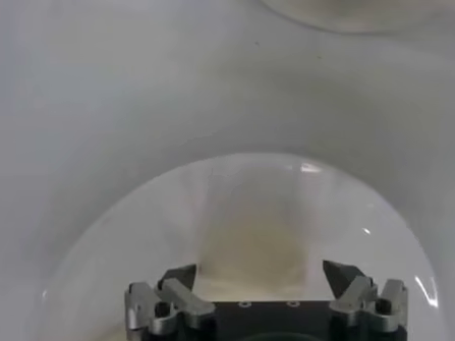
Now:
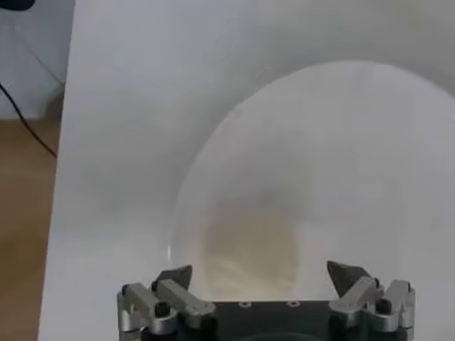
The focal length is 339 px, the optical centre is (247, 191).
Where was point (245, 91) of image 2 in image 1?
[132, 177]
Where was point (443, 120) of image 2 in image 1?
[368, 203]
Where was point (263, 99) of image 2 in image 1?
[148, 190]
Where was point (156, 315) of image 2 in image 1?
on the gripper
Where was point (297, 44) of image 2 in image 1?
[195, 120]
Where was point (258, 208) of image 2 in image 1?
hidden
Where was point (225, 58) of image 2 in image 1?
[106, 141]
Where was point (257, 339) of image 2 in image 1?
on the gripper
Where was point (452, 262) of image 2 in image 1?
out of view
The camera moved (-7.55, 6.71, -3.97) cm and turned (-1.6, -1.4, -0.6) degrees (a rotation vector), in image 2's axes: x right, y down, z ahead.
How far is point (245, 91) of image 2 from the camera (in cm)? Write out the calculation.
In image 1: (132, 177)
Lens distortion: small
Corrected for the turn = (132, 177) rotated by (1.6, 1.4, 0.6) degrees = (141, 166)
Shift in x = 141 - 245 = -104 px
Pixels from centre = 141 - 247 = -106 px
Depth = (focal length * move right - pixels from centre * move ahead) / shift = (339 * (-7.55) - (-106) * (-3.97)) / (-104) = (-2559.45 - 420.82) / (-104) = -2980.27 / (-104) = 28.7 cm
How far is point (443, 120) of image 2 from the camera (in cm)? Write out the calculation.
In image 1: (368, 203)
Lens distortion: small
Corrected for the turn = (368, 203) rotated by (1.6, 1.4, 0.6) degrees = (377, 195)
Shift in y = 195 - 120 = 75 px
Pixels from centre = 195 - 191 = 4 px
Depth = (focal length * move down - pixels from centre * move ahead) / shift = (339 * 6.71 - 4 * (-3.97)) / 75 = (2274.69 - (-15.88)) / 75 = 2290.57 / 75 = 30.5 cm
